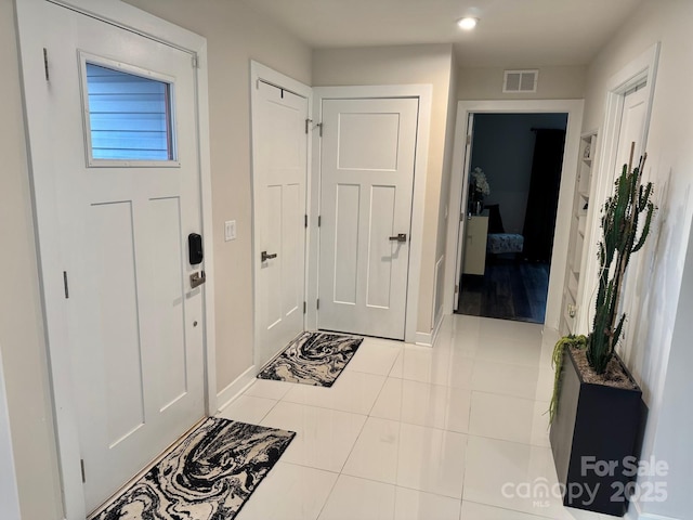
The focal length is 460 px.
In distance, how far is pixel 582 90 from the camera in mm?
4098

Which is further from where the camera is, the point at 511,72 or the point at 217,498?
the point at 511,72

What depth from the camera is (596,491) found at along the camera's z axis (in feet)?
6.75

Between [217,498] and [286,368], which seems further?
[286,368]

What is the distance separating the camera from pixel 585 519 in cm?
204

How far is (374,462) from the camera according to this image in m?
2.38

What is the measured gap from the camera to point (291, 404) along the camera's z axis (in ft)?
9.66

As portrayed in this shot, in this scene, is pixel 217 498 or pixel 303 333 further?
pixel 303 333

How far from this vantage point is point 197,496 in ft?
6.86

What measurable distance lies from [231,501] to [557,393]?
1.72 metres

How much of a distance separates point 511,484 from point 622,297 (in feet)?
3.67

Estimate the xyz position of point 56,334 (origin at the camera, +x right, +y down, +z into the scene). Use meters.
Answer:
(-1.07, 0.27, 1.72)

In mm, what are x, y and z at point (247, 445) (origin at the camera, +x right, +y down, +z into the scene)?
(-529, 991, 2480)

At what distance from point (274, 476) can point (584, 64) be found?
406 cm

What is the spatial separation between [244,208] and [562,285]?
3152mm

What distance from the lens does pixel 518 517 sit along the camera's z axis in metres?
2.03

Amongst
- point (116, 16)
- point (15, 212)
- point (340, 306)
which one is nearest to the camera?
point (15, 212)

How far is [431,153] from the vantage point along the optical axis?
12.1 ft

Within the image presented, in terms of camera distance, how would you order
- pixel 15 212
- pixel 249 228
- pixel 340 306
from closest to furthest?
pixel 15 212, pixel 249 228, pixel 340 306

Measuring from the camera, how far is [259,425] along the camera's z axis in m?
2.70

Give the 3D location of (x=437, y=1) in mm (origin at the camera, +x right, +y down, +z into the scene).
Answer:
(513, -1449, 2609)

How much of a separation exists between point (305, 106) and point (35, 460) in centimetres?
296

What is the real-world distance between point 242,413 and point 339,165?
2120mm
